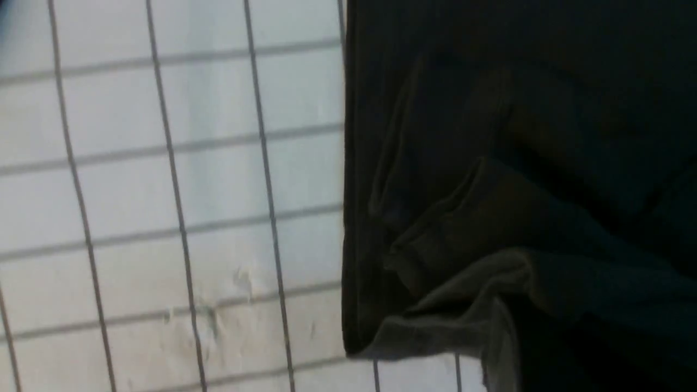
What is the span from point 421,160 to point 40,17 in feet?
0.677

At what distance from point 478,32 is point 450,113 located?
4.6 centimetres

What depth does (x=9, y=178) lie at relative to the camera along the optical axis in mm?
250

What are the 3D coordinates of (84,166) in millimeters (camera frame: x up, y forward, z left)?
(18, 253, 136)

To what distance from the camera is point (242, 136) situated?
25.9 cm

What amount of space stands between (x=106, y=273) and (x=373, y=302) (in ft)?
0.468

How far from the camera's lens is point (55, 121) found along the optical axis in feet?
0.816

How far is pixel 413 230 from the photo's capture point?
27.5 centimetres

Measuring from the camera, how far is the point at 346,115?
26.3cm

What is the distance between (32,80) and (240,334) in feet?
0.548

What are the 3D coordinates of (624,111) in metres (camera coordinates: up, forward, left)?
(0.052, 0.282, -0.157)

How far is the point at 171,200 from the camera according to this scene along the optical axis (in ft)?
0.851

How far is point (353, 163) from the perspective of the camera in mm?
267

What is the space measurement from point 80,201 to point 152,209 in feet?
0.116

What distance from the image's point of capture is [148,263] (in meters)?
0.262

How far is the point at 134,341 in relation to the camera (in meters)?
0.266

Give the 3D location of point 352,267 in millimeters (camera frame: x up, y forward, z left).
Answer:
(-36, 273, -1)

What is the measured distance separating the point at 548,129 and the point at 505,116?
0.025m
